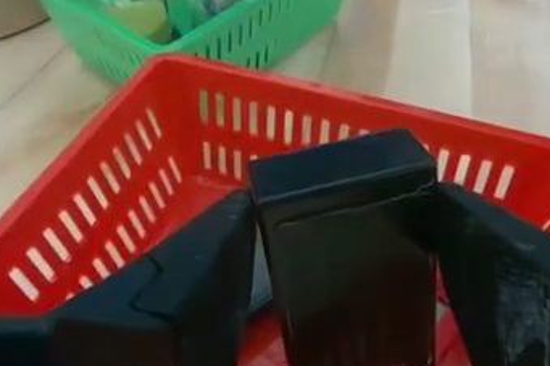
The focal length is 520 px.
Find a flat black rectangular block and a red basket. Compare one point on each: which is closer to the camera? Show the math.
Flat black rectangular block: pixel (337, 241), depth ≈ 9.6 cm
Red basket: pixel (154, 102), depth ≈ 19.4 cm
Compare the depths: 9.6 < 19.4
Closer to the camera: flat black rectangular block
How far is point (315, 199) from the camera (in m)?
0.092
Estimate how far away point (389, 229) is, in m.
0.097
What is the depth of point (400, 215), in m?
0.096
